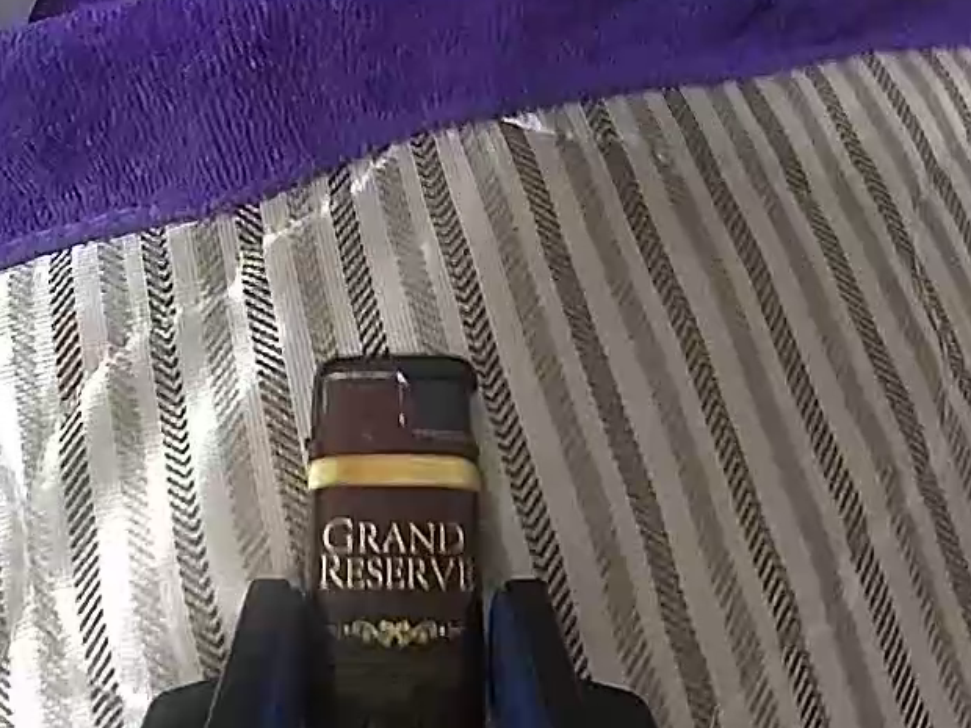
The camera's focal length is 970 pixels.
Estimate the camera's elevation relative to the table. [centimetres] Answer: about 12.8 centimetres
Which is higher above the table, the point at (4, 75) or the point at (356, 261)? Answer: the point at (4, 75)
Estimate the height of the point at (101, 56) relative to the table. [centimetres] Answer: about 3.4 centimetres
